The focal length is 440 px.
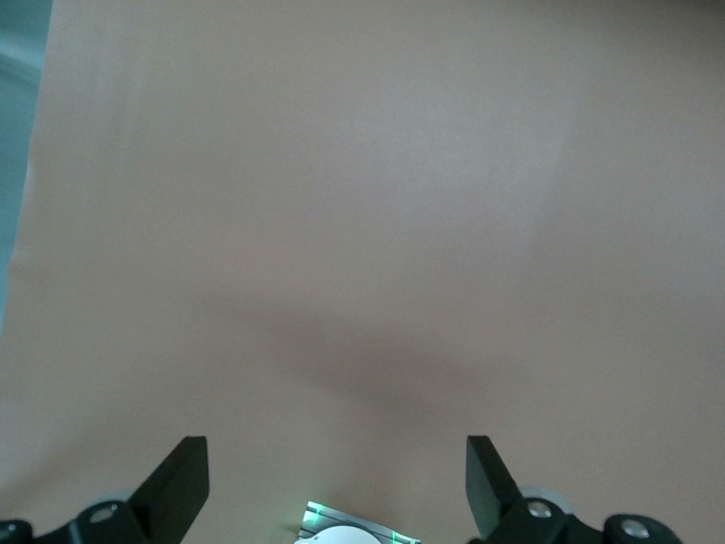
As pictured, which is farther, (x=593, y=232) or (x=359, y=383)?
(x=359, y=383)

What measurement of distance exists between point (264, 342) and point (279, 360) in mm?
37

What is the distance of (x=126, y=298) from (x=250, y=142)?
1.061 ft

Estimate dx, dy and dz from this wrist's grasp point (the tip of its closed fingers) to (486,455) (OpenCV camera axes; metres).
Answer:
(0.047, -0.008, -0.032)

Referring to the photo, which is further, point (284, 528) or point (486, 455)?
point (284, 528)

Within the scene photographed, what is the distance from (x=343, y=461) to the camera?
704 millimetres

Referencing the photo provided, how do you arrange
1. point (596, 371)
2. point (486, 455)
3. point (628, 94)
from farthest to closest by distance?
1. point (596, 371)
2. point (628, 94)
3. point (486, 455)

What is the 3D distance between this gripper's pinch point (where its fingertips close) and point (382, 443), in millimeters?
568

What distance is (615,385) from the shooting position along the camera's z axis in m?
0.646

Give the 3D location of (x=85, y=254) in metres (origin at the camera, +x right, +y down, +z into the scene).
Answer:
(-0.451, -0.036, 0.701)

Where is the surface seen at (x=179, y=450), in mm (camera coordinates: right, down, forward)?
(-60, 56, 140)

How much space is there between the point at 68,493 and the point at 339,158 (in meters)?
0.745

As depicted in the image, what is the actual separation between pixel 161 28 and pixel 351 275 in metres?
0.460

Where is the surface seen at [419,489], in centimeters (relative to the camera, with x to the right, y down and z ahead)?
(8.6, 33.9, 69.8)

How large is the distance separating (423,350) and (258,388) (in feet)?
0.882

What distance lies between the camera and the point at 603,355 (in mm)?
642

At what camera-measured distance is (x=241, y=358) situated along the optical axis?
69.8 centimetres

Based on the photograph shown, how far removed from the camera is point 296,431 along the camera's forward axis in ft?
2.316

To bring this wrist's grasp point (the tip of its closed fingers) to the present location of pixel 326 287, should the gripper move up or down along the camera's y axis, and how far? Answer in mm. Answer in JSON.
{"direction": "up", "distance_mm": 47}

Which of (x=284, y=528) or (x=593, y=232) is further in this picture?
(x=284, y=528)

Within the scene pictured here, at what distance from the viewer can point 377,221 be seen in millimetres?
648

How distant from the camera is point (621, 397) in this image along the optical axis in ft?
2.124

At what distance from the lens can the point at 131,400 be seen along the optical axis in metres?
0.728

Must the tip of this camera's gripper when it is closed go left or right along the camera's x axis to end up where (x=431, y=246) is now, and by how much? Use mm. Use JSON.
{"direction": "right", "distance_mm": 106}

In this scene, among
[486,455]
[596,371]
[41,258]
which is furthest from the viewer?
[41,258]

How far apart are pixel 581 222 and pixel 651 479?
0.407 m

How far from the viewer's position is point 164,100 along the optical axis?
65.5 cm
